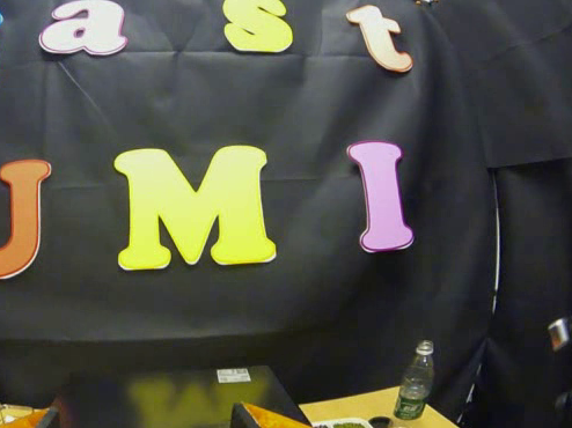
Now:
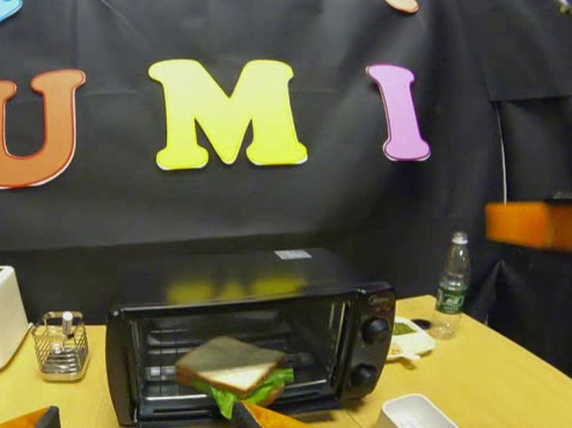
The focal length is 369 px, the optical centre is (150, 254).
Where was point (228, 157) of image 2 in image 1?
[191, 257]
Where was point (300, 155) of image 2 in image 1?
[268, 253]
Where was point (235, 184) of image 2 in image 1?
[198, 284]
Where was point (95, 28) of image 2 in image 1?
[64, 110]
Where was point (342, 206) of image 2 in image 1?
[311, 302]
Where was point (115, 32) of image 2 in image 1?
[83, 116]
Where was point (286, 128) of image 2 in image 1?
[255, 224]
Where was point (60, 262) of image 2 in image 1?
[26, 351]
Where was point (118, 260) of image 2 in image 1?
[78, 355]
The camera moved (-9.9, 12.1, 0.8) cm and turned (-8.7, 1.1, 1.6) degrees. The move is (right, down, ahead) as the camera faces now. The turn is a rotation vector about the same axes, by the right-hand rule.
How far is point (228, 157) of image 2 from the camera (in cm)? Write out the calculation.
Same point in image 1: (191, 257)
Lens distortion: too large to triangulate
Estimated depth ≈ 77.5 cm
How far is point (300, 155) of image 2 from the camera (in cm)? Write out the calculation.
Same point in image 1: (268, 253)
Lens distortion: too large to triangulate
Estimated depth ≈ 76.8 cm
